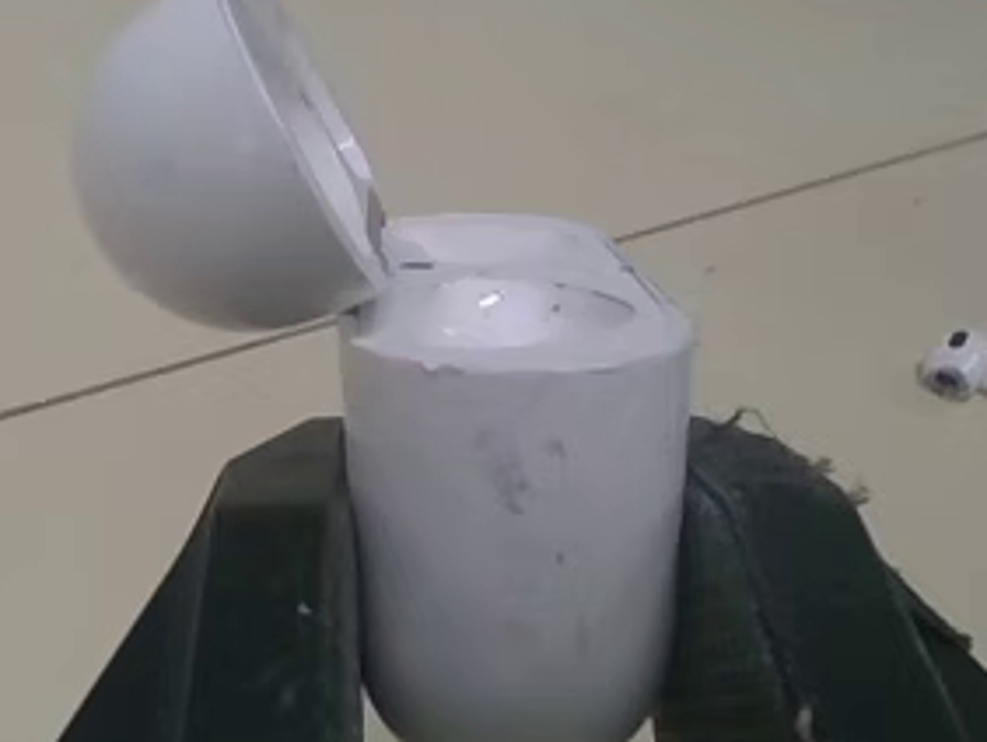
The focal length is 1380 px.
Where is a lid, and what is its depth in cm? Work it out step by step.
Pixel: (229, 204)
Edge pixels: (134, 20), (297, 321)
Apparent span = sqrt((297 - 134)^2 + (321 - 20)^2) = 342 px
True span: about 1.9 cm
Depth = focal length * true span / apparent span = 1380 * 1.9 / 342 = 7.7 cm
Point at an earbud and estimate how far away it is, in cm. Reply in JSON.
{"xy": [960, 365], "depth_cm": 32.1}
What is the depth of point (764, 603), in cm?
6.8
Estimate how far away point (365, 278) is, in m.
0.077
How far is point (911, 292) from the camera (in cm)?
37.0
